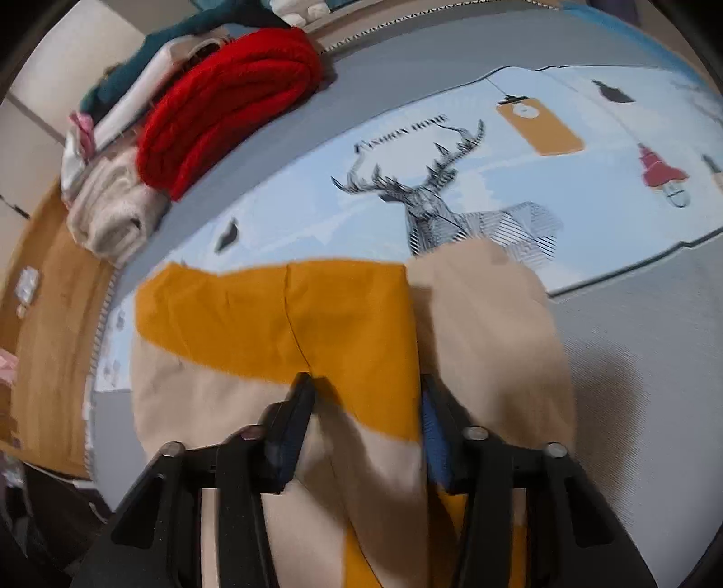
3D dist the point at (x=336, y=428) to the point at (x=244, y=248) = 30.2cm
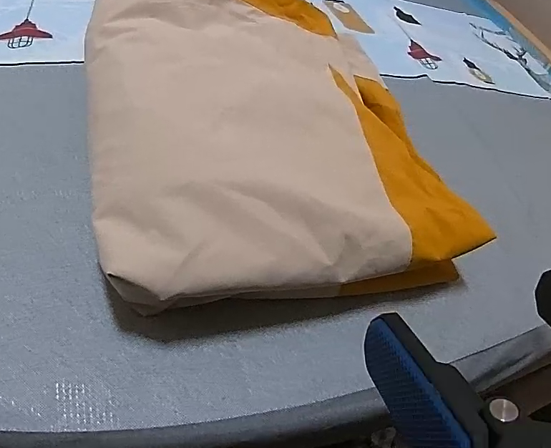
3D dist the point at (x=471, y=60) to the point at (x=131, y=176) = 70.9cm
